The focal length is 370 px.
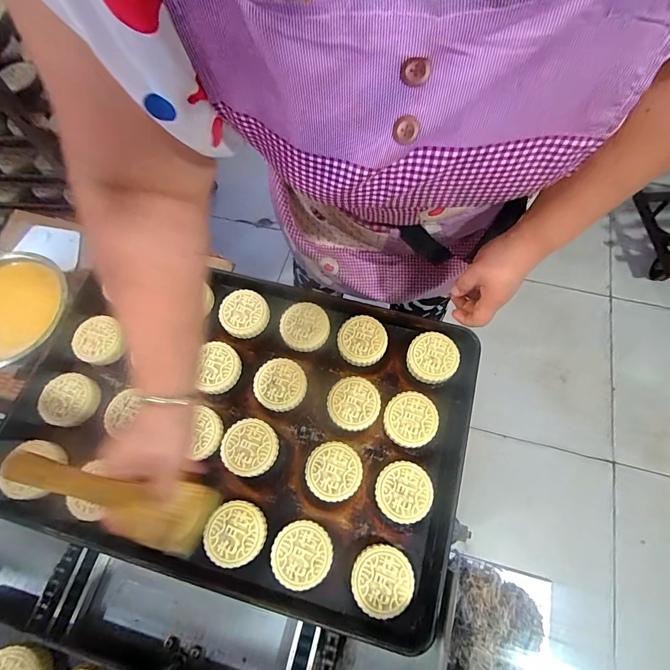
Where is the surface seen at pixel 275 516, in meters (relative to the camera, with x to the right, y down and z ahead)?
(-0.075, 0.232, 0.467)

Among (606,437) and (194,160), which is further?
(606,437)

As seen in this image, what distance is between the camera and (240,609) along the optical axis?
17.66 inches

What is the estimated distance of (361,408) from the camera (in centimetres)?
49.5

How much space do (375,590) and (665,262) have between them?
1438mm

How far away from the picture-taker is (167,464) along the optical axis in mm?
367

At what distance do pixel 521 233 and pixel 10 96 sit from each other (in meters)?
0.88

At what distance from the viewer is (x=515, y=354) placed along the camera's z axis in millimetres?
1273

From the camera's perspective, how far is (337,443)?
0.48 metres

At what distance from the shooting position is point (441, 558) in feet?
1.38

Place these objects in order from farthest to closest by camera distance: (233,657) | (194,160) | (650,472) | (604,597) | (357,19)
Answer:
(650,472), (604,597), (233,657), (194,160), (357,19)

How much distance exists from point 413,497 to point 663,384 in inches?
51.79

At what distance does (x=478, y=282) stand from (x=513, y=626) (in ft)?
1.29

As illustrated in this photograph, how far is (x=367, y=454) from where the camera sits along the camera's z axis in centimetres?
49.3

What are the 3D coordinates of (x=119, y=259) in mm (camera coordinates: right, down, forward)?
(-190, -66, 339)

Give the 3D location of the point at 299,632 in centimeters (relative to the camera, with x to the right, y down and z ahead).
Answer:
(-4.0, 34.5, 41.8)

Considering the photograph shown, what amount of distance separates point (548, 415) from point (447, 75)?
3.949 feet

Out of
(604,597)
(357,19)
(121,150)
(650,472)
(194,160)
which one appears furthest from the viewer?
(650,472)

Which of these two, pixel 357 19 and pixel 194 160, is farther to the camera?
pixel 194 160

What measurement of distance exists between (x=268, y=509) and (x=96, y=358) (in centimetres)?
32.8

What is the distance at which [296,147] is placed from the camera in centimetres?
26.3

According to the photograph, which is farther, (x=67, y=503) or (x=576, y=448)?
(x=576, y=448)

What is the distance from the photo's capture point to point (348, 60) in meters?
0.20
